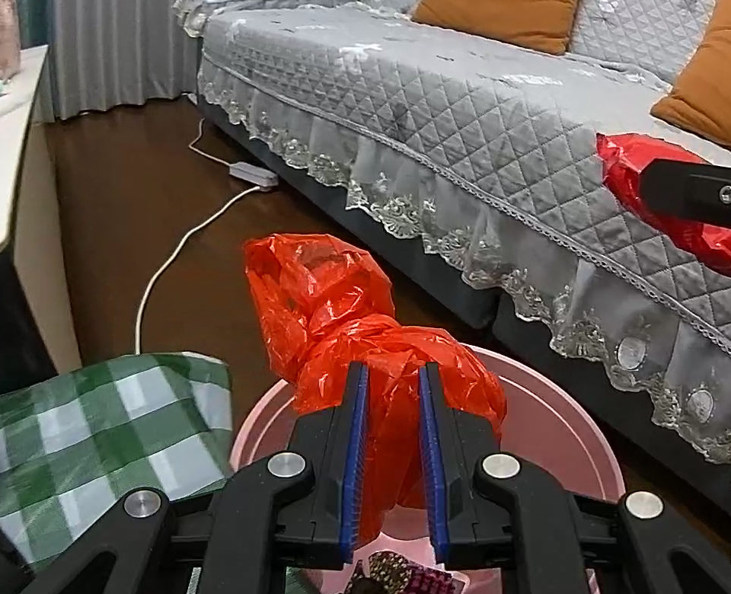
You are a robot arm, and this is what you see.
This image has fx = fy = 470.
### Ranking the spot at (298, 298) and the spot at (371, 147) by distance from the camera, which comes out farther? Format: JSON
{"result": "spot at (371, 147)"}

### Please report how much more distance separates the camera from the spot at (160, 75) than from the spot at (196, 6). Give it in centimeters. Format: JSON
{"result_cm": 51}

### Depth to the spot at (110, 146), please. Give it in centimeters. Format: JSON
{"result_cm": 140}

